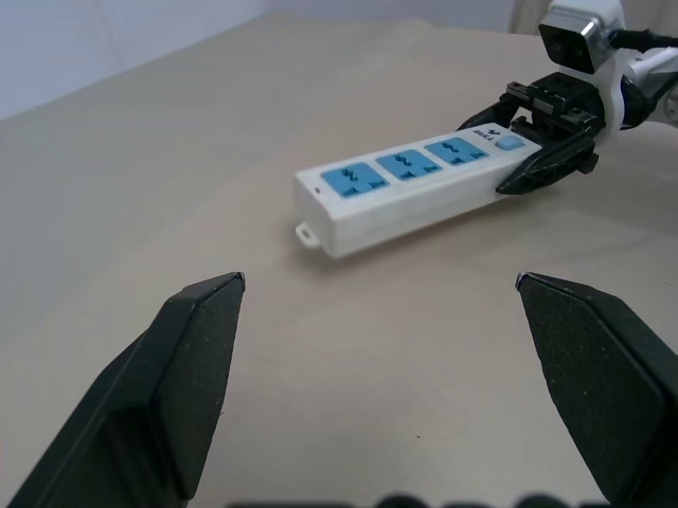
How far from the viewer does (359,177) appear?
27.3 cm

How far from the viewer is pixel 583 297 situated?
0.256 ft

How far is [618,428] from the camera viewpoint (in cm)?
6.7

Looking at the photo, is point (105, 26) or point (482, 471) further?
point (105, 26)

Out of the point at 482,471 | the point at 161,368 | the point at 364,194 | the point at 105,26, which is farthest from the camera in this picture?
the point at 105,26

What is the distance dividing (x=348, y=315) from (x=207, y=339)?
7.61 inches

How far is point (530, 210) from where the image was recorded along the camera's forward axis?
0.34m

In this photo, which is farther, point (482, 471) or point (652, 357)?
point (482, 471)

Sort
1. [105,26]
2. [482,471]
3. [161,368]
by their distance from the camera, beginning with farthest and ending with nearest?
[105,26] → [482,471] → [161,368]

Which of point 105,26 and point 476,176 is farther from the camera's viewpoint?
point 105,26

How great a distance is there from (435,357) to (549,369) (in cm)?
15.2

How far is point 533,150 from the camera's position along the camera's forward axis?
0.976 ft

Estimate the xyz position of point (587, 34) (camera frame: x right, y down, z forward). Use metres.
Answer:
(0.159, -0.142, 0.265)

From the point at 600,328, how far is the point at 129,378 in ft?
0.25

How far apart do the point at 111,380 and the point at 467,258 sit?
26.9cm

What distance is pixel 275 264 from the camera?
0.31 m

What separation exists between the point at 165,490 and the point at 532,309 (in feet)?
0.27

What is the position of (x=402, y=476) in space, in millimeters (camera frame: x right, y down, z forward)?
(29, 102, 192)

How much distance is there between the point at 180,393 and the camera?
0.07 m

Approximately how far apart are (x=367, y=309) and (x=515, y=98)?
0.21 m

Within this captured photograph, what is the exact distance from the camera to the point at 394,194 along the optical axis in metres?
0.26

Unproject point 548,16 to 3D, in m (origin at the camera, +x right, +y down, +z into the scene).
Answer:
(0.146, -0.168, 0.289)

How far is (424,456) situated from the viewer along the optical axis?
19.7 cm
